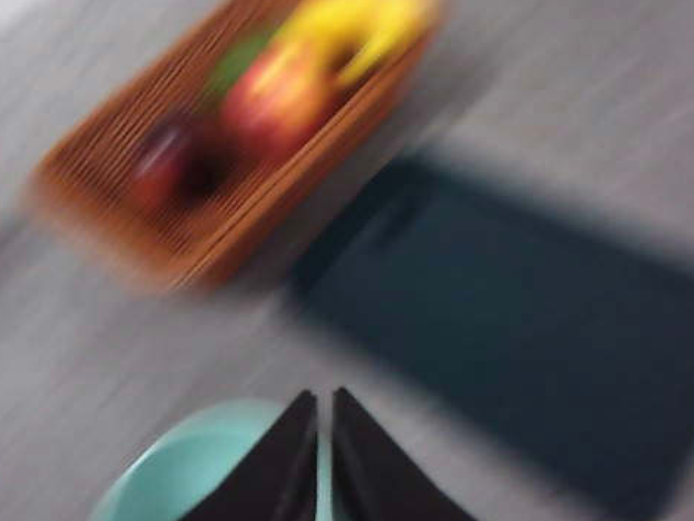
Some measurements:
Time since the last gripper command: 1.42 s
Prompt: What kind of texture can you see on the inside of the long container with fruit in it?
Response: It looks lined or ribbed, like a woven basket, though the photo is blurry.

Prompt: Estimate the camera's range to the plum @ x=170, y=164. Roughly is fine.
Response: 476mm

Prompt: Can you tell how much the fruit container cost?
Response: No, I can't tell its price from a photo.

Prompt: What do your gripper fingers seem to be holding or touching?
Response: My fingers are at the rim of a teal bowl and seem to be gripping it, though blur makes it hard to be certain.

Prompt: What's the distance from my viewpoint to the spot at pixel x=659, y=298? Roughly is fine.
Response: 402mm

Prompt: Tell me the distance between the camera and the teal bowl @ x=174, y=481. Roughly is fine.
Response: 357mm

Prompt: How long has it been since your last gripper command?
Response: It has been 1.42 s since my last gripper command.

